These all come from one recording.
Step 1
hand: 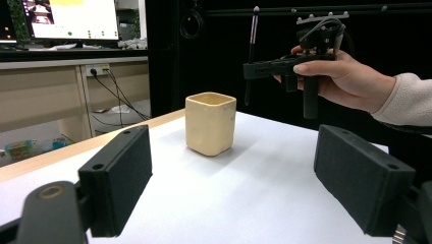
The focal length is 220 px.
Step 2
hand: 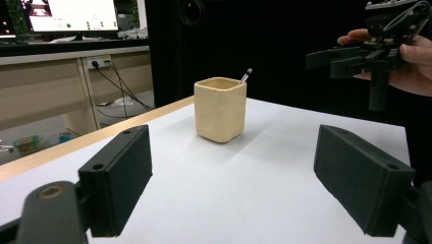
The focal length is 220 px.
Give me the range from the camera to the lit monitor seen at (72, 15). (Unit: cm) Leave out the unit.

165.5

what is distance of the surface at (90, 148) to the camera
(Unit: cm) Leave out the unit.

42.0

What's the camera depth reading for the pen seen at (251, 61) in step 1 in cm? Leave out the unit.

36.2

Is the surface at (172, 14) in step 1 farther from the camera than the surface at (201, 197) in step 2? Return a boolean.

true

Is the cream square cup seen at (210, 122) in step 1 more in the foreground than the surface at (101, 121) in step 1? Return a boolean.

true

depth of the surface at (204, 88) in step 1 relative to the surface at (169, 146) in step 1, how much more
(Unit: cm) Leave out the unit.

103.3

